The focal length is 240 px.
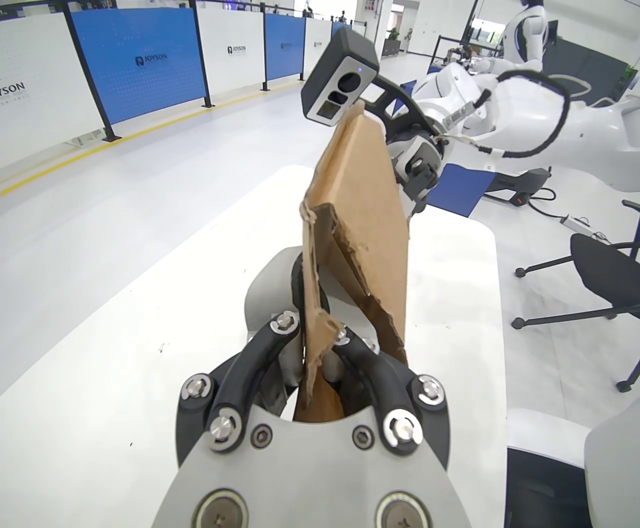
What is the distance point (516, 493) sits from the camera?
1.764 feet

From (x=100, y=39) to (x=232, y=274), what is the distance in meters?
2.977

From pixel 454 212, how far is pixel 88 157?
2.864 meters

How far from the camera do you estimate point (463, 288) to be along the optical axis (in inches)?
17.64

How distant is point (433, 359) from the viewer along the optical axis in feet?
1.149

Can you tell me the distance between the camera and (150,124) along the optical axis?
252.4cm

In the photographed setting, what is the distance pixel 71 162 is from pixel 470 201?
296.8cm

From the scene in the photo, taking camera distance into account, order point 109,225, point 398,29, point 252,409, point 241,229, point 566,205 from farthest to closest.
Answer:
point 398,29
point 566,205
point 109,225
point 241,229
point 252,409

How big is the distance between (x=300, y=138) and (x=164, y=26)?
176.1cm

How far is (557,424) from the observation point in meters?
0.589

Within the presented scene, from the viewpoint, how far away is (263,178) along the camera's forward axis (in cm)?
200.2

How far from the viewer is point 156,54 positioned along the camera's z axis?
7.457ft

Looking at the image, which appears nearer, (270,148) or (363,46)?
(363,46)

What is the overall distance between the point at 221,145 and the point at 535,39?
99.95 inches

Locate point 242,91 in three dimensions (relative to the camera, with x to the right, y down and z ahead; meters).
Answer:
(-1.088, -2.811, 3.632)

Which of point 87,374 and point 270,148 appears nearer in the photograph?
point 87,374

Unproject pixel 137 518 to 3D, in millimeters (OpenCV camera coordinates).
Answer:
(-170, 242, 205)

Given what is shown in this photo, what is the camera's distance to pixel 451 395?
0.317 meters

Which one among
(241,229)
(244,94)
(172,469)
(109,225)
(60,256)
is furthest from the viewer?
(244,94)

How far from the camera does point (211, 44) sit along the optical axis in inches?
107.69

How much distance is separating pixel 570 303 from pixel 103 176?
3336 millimetres

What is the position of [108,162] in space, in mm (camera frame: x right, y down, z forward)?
(-1696, -903, 1892)

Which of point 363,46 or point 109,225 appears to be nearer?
point 363,46
